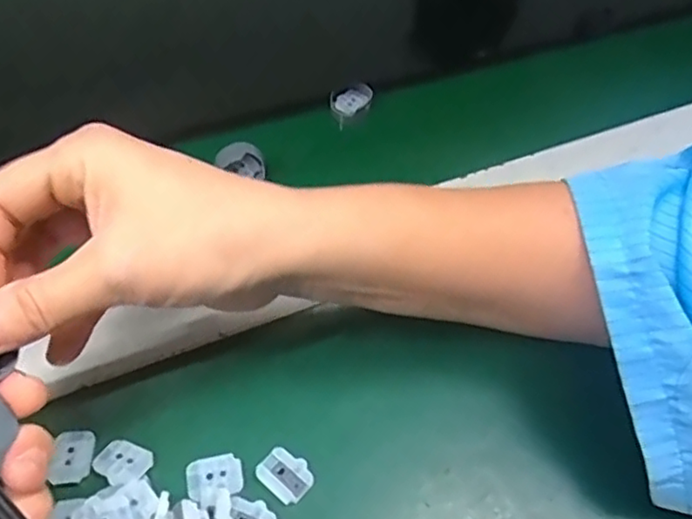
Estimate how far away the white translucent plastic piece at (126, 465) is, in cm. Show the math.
Endpoints: (145, 448), (109, 484)
True span ≈ 2.0 cm
Apparent span = √((145 - 109)² + (484 - 448)²) = 51 px
Focal length ≈ 630 px
Depth = focal length · true span / apparent span = 630 · 2.0 / 51 = 24.7 cm
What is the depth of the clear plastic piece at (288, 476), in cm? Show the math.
Endpoints: (265, 456), (305, 494)
True span ≈ 2.2 cm
Apparent span = √((305 - 265)² + (494 - 456)²) = 55 px
Depth = focal length · true span / apparent span = 630 · 2.2 / 55 = 25.2 cm
